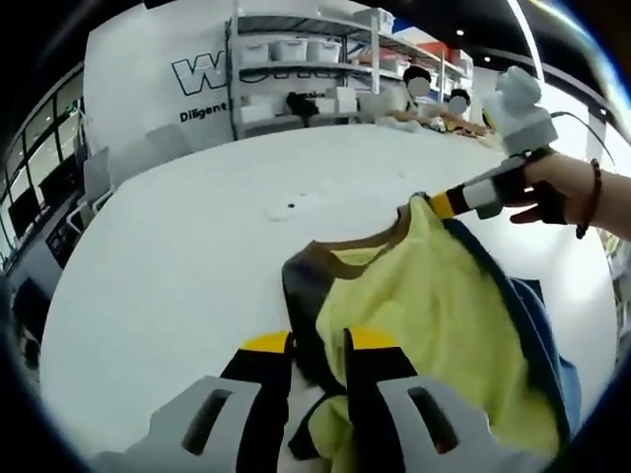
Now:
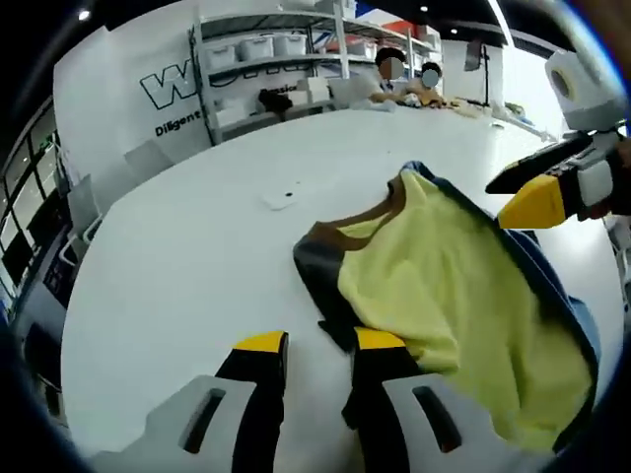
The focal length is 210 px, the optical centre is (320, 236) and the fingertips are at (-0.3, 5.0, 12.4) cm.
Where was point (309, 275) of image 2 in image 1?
[290, 299]
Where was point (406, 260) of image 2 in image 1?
[393, 298]
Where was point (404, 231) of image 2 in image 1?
[397, 266]
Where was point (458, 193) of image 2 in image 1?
[468, 233]
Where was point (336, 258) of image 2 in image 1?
[322, 287]
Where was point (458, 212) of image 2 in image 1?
[461, 253]
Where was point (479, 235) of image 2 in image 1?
[479, 281]
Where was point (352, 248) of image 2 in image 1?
[343, 276]
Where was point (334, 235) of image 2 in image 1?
[328, 258]
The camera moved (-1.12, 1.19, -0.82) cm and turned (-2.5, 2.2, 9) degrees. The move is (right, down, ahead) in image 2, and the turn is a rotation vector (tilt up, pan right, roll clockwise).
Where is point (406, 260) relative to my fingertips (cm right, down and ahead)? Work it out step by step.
In image 1: (393, 298)
Lens distortion: too large to triangulate
Estimated depth: about 14.6 cm
Right of the camera: about 6.4 cm
Down from the camera: about 1.8 cm
From the fingertips = (right, down, depth) - fingertips = (6.4, 1.8, 14.6) - (-0.3, 5.0, 12.4) = (6.7, -3.2, 2.2) cm
Between the fingers? no
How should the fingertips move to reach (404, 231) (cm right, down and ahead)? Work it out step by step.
In image 1: (397, 266)
Lens distortion: too large to triangulate
Estimated depth: about 15.7 cm
Right of the camera: about 6.7 cm
Down from the camera: about -0.4 cm
From the fingertips = (right, down, depth) - fingertips = (6.7, -0.4, 15.7) - (-0.3, 5.0, 12.4) = (7.0, -5.4, 3.3) cm
Between the fingers? no
